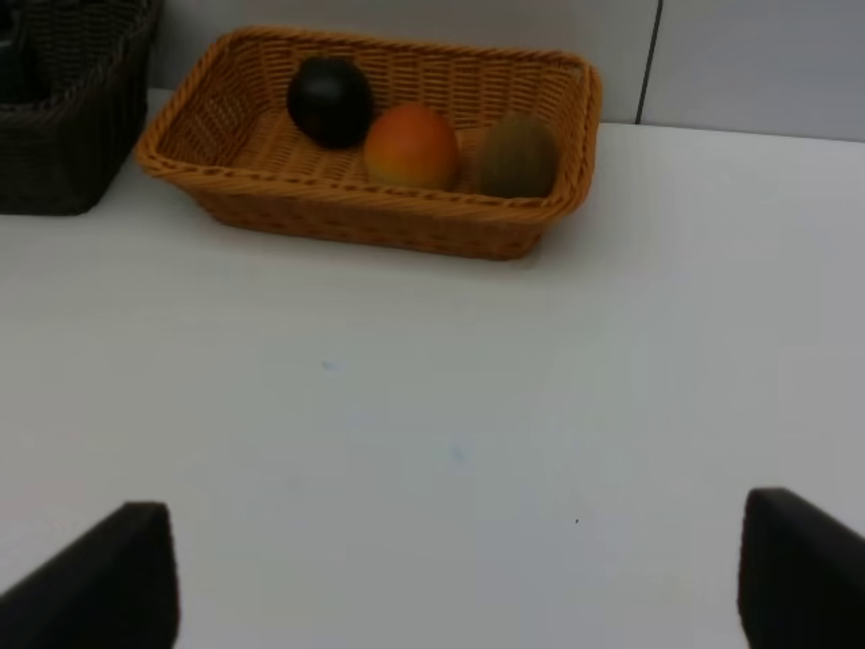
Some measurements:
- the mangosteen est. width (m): 0.06
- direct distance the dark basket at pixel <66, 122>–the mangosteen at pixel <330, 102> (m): 0.17
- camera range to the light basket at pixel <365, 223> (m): 0.54
